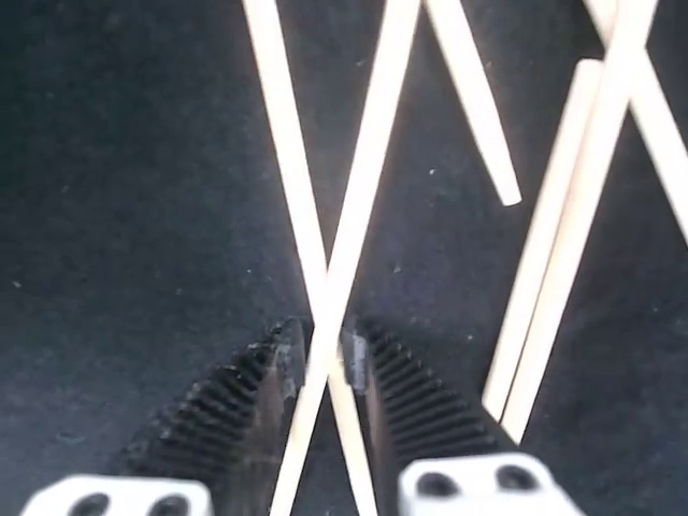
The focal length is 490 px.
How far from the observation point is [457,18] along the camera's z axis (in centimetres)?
9.2

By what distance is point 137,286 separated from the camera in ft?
0.38

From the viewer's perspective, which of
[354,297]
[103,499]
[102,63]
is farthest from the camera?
[354,297]

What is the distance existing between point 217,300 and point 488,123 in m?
0.07

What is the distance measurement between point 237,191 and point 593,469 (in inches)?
5.26

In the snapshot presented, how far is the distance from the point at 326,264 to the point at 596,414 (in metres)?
0.09

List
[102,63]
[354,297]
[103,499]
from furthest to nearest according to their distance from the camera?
1. [354,297]
2. [102,63]
3. [103,499]

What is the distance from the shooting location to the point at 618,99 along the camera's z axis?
0.327 feet

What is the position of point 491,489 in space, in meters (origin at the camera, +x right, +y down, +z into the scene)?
(0.023, 0.035, 0.072)

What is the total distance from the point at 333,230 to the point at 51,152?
61 mm

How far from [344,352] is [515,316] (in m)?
0.04

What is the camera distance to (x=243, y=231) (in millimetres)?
110

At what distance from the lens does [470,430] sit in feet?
0.28

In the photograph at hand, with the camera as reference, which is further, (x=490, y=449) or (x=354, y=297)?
(x=354, y=297)

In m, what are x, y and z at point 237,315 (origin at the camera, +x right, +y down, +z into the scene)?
(-0.025, 0.016, 0.120)

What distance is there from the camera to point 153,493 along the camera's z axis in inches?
2.81

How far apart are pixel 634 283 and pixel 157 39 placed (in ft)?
0.39

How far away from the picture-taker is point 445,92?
9.8cm

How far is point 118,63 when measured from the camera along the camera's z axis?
0.309 feet

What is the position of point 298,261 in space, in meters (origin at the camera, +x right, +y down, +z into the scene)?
(-0.009, 0.003, 0.114)

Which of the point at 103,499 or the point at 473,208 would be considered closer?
the point at 103,499

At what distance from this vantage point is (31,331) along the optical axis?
0.12 meters
